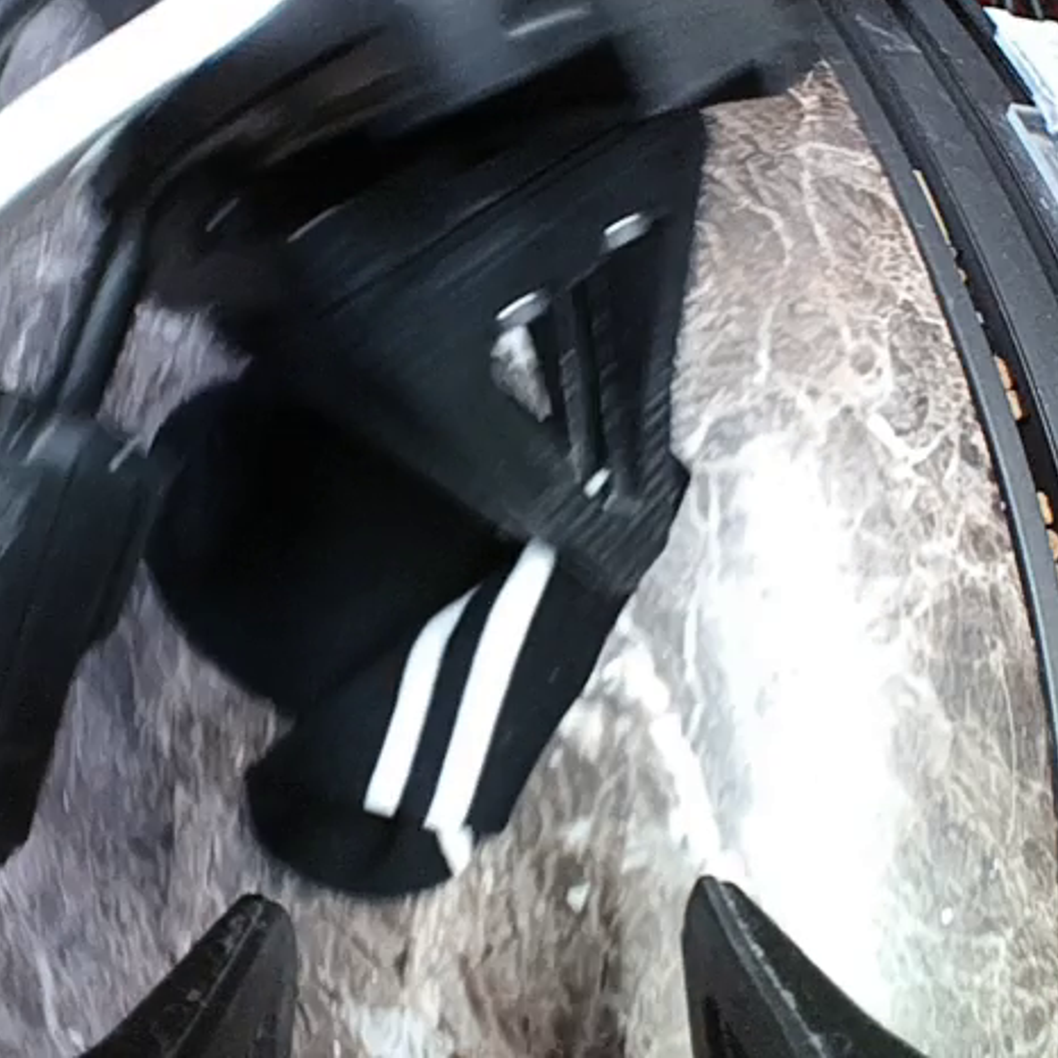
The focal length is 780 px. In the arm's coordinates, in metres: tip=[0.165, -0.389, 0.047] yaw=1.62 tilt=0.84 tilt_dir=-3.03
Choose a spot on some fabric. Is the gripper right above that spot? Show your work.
Fabric: at (427, 643)
Where the gripper would land: (503, 908)
Error right in the image ≈ -0.010 m
Error up in the image ≈ 0.045 m
Image right, in the arm's axes = (cos(yaw), sin(yaw)) = (cos(1.62), sin(1.62)) = (-0.049, 0.999)
Image up, in the arm's axes = (-sin(yaw), cos(yaw)) = (-0.999, -0.049)
Move = error right × image right + error up × image up = -0.010 × (-0.049, 0.999) + 0.045 × (-0.999, -0.049) = (-0.044, -0.012) m
Target = tip + move = (0.165, -0.389) + (-0.044, -0.012) = (0.121, -0.401) m
Distance to move = √((-0.044)² + (-0.012)²) = 0.046 m
Lined up (within 0.02 m)? 0.046 ≥ 0.02, so no
